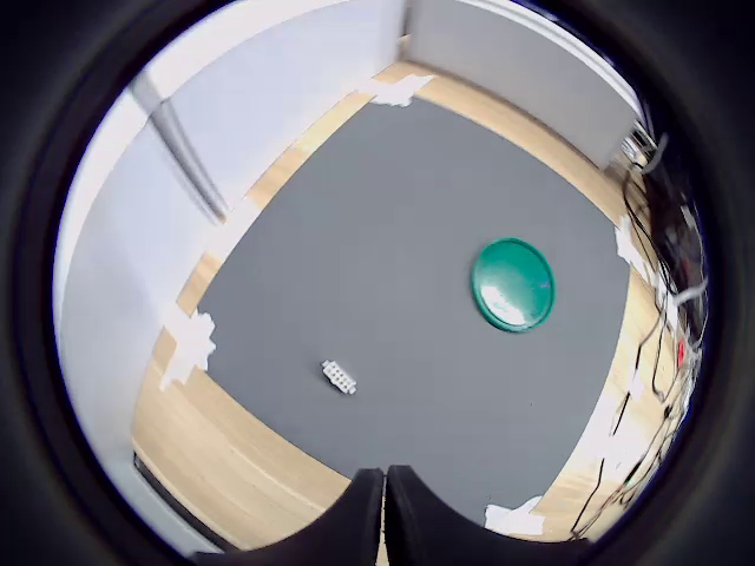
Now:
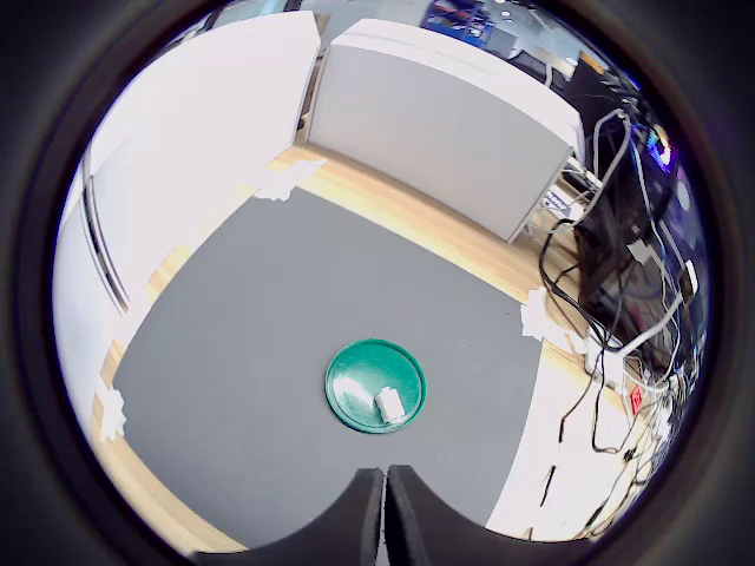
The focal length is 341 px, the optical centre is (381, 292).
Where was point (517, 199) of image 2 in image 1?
[606, 138]
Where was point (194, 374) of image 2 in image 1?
[321, 278]
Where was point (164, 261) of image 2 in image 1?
[272, 164]
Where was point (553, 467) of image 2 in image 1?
[628, 394]
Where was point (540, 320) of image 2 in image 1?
[628, 245]
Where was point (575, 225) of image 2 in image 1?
[643, 173]
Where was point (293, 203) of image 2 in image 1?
[413, 110]
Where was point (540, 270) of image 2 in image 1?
[624, 200]
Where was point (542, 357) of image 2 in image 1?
[630, 280]
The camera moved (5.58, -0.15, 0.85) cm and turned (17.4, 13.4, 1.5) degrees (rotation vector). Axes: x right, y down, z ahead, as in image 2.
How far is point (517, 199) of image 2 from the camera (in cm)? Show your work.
In image 1: (606, 138)
Lens distortion: too large to triangulate
Depth ≈ 36.9 cm
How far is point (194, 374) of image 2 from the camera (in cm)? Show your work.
In image 1: (321, 278)
Lens distortion: too large to triangulate
Depth ≈ 23.8 cm
